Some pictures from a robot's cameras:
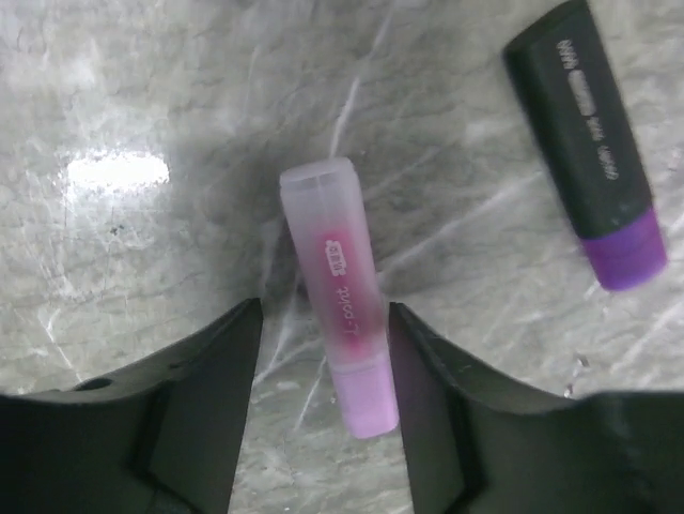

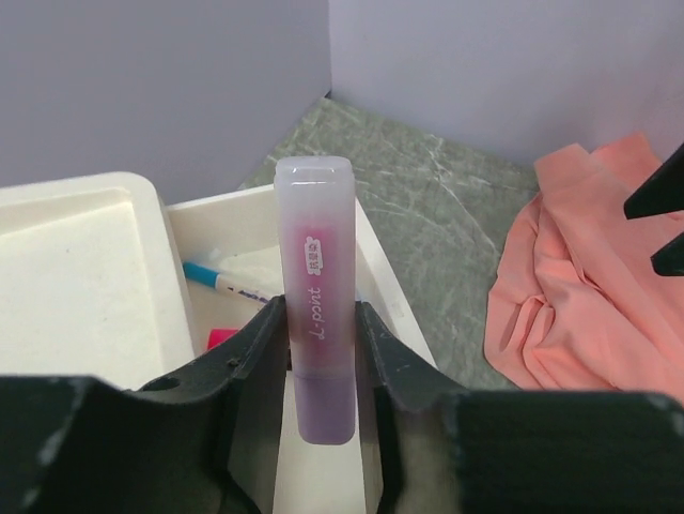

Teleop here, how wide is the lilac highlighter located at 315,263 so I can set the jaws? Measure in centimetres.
2.2 cm

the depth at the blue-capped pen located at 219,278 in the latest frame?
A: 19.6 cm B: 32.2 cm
B: 32.2 cm

